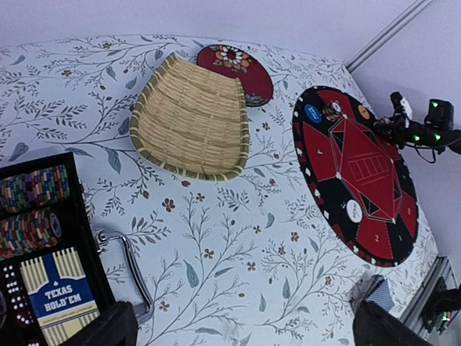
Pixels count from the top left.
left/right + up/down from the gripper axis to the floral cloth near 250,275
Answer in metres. It's 0.007 m right and 0.169 m down in the gripper's frame.
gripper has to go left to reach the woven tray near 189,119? yes
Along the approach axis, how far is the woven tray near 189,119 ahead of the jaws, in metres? Still 0.323 m.
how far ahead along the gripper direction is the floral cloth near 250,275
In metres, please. 0.193 m forward.
